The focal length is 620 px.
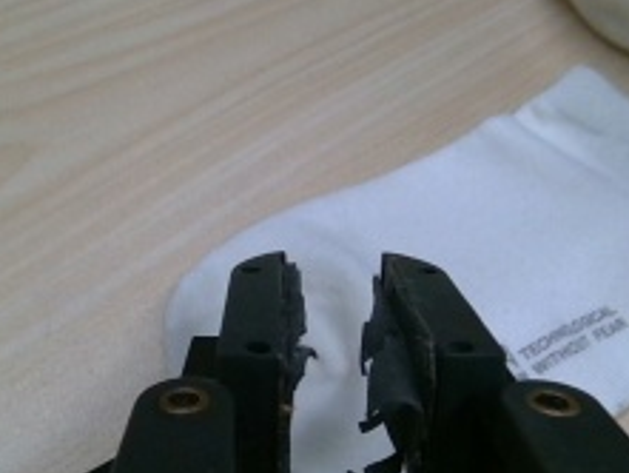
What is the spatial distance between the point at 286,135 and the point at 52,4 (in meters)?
0.090

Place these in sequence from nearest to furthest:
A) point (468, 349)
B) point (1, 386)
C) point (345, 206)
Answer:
1. point (468, 349)
2. point (1, 386)
3. point (345, 206)

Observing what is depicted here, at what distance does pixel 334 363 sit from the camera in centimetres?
12.7

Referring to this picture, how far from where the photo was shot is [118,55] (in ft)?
0.617

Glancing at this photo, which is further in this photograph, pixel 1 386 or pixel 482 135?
pixel 482 135

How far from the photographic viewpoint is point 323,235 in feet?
0.520

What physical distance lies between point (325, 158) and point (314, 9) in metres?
0.068

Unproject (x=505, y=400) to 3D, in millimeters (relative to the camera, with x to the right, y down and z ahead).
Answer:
(22, 19, 72)

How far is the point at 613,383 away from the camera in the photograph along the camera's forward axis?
0.479 feet

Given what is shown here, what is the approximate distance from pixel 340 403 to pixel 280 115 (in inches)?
3.72

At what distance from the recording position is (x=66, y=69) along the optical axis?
181mm

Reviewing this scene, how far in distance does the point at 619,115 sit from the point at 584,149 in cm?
2.3

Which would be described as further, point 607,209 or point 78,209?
point 607,209

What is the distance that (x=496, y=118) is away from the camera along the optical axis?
0.642ft

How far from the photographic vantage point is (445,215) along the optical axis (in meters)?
0.169

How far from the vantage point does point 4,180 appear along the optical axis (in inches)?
6.10

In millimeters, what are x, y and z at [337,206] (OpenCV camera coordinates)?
(6, -8, 165)

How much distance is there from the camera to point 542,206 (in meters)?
0.176

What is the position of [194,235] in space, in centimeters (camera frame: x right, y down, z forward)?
(-3.0, 0.0, 15.4)

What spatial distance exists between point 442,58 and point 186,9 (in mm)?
86

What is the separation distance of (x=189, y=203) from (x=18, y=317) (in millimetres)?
50

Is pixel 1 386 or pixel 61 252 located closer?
pixel 1 386

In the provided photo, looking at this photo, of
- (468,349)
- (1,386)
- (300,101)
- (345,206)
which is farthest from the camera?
(300,101)
